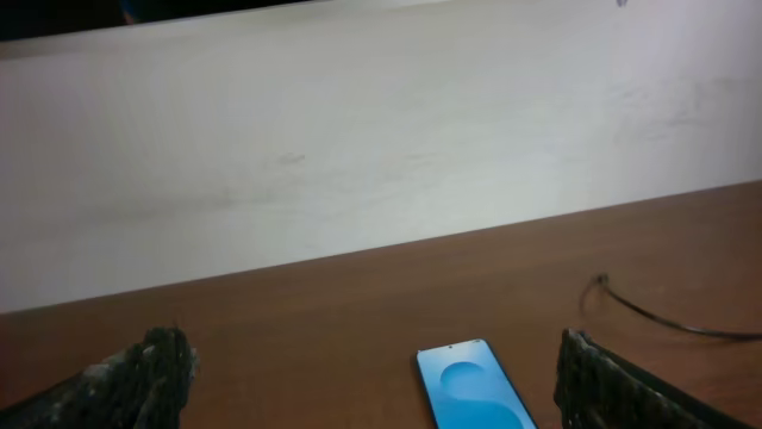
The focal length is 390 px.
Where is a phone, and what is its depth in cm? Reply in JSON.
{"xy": [474, 399], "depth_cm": 33.0}
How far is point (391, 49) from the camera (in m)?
0.56
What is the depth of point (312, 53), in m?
0.55
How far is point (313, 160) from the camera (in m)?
0.60
